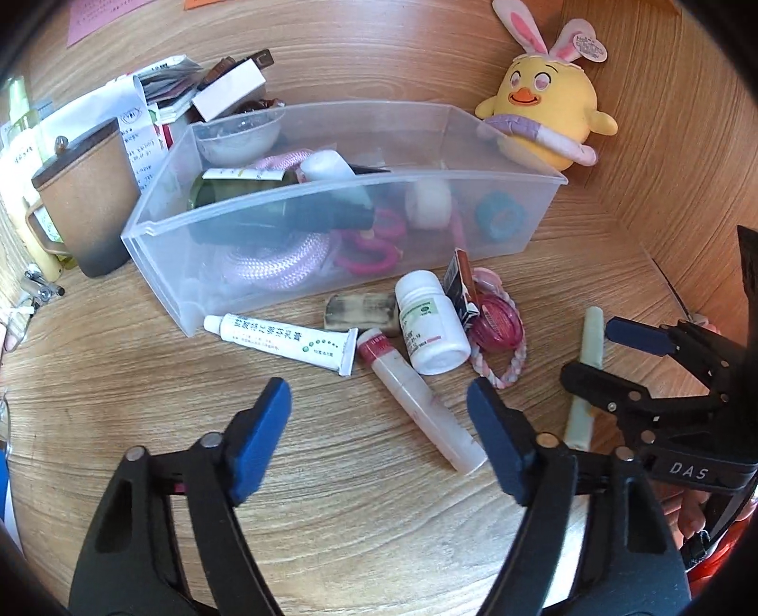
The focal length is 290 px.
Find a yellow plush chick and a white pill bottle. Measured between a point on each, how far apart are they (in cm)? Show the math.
Yellow plush chick: at (545, 88), depth: about 23.1 cm
White pill bottle: at (438, 345), depth: about 12.5 cm
Difference across the image: about 32.6 cm
Depth difference = 23.1 - 12.5 = 10.6 cm
Straight-line distance = sqrt(difference across the image^2 + depth difference^2) = sqrt(32.6^2 + 10.6^2) = 34.3 cm
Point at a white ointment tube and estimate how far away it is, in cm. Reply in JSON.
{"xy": [327, 349], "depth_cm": 13.8}
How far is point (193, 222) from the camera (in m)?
0.097
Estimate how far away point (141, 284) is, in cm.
16.5
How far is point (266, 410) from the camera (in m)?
0.085
